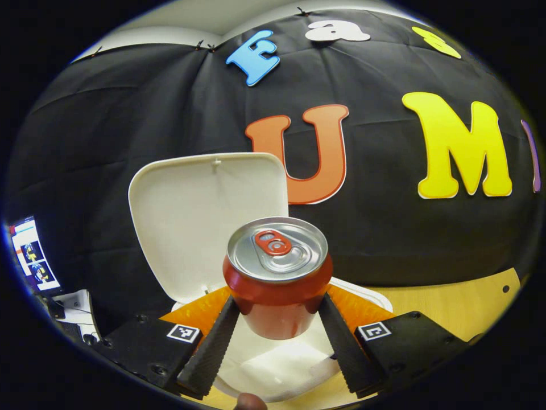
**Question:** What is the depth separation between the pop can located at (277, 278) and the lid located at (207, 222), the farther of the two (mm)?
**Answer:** 115 mm

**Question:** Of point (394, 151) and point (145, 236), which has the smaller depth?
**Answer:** point (145, 236)

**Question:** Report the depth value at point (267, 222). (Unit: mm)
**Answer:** 111 mm

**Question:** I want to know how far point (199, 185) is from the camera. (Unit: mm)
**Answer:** 181 mm

